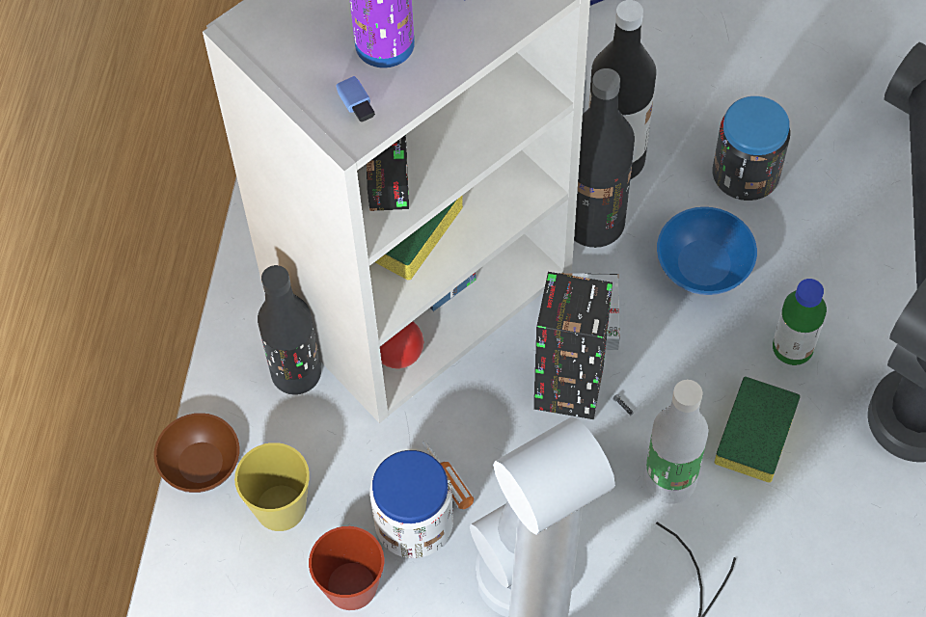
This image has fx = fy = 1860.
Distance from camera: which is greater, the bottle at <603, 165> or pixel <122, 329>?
Pixel <122, 329>

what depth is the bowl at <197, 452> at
Roughly 2.2 metres

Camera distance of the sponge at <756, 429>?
Roughly 2.1 metres

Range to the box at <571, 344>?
Roughly 2.0 metres

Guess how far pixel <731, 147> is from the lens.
Roughly 2.2 metres

